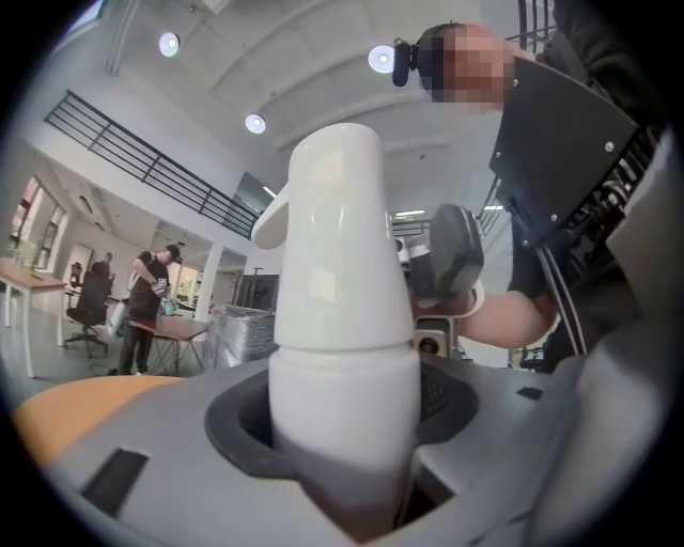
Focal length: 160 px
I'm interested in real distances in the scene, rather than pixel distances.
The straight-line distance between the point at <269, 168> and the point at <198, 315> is 5.6 m.
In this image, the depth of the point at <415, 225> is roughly 5.0 m.
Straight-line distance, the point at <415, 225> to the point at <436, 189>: 2.8 m.
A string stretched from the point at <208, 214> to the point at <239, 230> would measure 1.1 m.
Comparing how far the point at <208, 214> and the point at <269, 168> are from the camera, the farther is the point at <269, 168>.
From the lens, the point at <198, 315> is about 3.3 m away.
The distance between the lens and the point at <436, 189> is 6.0 m.
